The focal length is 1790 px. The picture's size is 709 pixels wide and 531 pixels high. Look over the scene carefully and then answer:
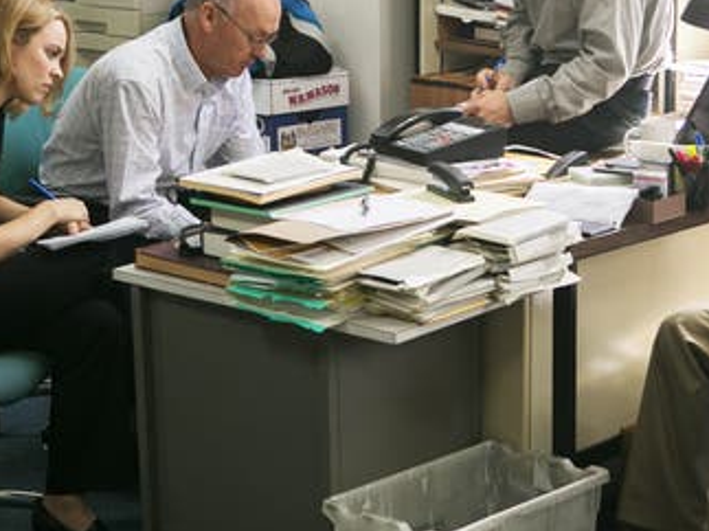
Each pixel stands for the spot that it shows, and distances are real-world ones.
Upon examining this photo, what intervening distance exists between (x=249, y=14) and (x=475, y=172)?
602 millimetres

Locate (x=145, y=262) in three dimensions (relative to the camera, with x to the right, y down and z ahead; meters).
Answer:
(-0.39, -0.01, 3.35)

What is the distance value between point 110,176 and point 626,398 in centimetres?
117

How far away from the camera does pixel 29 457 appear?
430 centimetres

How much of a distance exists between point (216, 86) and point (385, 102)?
5.95ft

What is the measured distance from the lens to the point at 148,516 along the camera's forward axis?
3.48 meters

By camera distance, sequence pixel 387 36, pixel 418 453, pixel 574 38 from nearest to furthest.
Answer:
pixel 418 453, pixel 574 38, pixel 387 36

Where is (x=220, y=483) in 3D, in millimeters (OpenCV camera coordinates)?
(-248, 406, 3359)

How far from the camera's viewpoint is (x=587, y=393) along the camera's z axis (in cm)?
356

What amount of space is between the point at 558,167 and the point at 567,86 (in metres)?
0.58

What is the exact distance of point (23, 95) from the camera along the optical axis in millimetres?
3599

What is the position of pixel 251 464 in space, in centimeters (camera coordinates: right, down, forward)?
(-19, 36, 329)

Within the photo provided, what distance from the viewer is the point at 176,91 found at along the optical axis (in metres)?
3.87

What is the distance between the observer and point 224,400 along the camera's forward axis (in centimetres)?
330

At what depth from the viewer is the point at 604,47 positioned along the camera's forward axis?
166 inches

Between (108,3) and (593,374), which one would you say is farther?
(108,3)

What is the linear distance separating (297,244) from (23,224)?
771 mm

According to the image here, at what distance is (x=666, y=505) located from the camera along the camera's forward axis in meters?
3.37

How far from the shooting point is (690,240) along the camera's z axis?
3727 millimetres

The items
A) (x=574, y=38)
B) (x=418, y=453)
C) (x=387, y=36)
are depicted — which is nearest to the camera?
(x=418, y=453)

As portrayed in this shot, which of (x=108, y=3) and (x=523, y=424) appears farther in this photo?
(x=108, y=3)

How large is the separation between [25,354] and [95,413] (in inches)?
7.2
